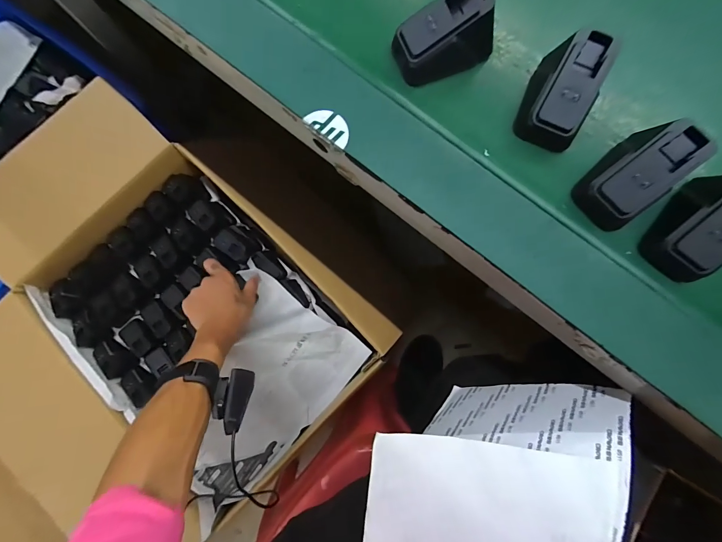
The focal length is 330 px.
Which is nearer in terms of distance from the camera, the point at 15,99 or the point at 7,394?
the point at 7,394

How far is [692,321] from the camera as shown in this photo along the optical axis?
23.4 centimetres

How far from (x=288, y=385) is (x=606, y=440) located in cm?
45.3

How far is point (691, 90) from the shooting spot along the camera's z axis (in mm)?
551

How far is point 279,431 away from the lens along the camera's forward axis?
55.8 cm

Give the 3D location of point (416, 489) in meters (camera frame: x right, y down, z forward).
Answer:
(0.041, 0.163, 0.249)

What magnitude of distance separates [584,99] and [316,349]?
0.480m

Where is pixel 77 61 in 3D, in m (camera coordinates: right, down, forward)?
(-0.625, -0.461, 0.737)

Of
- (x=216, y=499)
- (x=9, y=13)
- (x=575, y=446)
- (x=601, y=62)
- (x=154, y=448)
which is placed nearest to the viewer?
(x=601, y=62)

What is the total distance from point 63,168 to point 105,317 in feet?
0.856

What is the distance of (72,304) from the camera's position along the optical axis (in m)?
0.572

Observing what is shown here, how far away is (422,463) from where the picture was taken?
24.6 centimetres

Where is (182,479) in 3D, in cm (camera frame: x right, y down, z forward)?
(-15.9, 18.6, 29.8)

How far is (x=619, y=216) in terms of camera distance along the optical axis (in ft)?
0.728

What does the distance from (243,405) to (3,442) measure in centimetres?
43.4

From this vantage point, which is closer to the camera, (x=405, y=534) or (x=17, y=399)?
(x=405, y=534)

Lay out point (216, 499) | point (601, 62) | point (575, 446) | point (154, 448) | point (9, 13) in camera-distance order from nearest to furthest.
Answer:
point (601, 62)
point (575, 446)
point (154, 448)
point (216, 499)
point (9, 13)

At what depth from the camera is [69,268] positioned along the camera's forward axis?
577 mm

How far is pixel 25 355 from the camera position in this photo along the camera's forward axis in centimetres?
53.3

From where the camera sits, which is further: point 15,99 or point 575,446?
point 15,99

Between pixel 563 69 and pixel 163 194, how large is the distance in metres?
0.623

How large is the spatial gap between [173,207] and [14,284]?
0.263 meters

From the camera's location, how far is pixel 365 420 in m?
0.572
